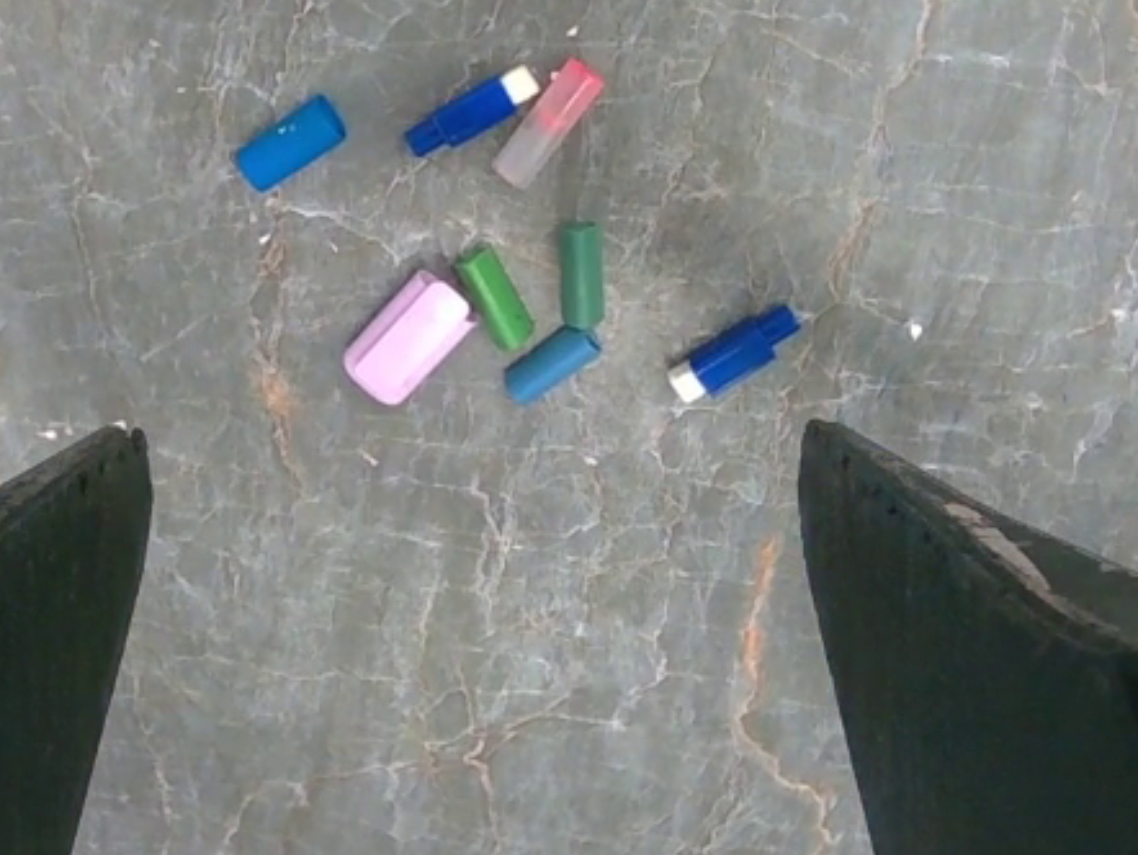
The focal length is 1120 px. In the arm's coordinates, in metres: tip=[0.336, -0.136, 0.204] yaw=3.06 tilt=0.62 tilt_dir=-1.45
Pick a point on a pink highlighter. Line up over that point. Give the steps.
Pink highlighter: at (423, 325)
Spot straight below the gripper: (564, 193)
Error right in the picture ~ -0.041 m
Error up in the picture ~ -0.037 m
Picture right, in the arm's axes = (cos(yaw), sin(yaw)) = (cos(3.06), sin(3.06)) = (-0.997, 0.082)
Picture up, in the arm's axes = (-sin(yaw), cos(yaw)) = (-0.082, -0.997)
Move = error right * picture right + error up * picture up = -0.041 * (-0.997, 0.082) + (-0.037) * (-0.082, -0.997) = (0.044, 0.034) m
New position = tip + move = (0.336, -0.136) + (0.044, 0.034) = (0.380, -0.102) m
Distance to move = sqrt(0.044**2 + 0.034**2) = 0.056 m
Lined up before the move (within 0.02 m)? 0.056 >= 0.02, so no
